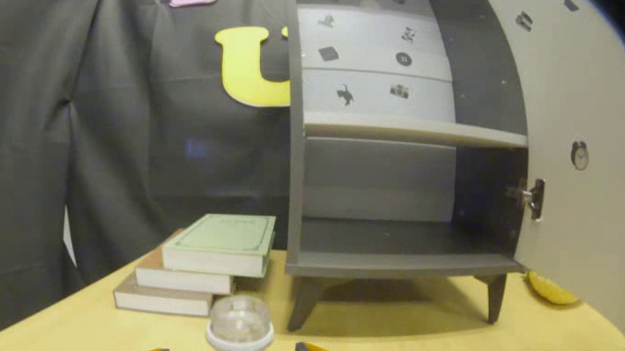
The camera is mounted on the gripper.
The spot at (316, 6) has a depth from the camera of 26.4 in.
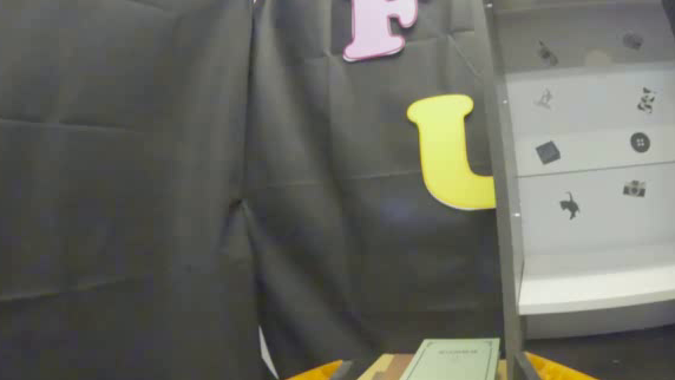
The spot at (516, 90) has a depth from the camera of 26.1 in.
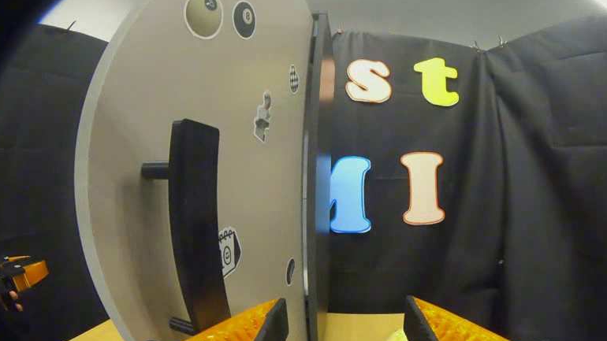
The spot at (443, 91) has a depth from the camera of 33.4 in.
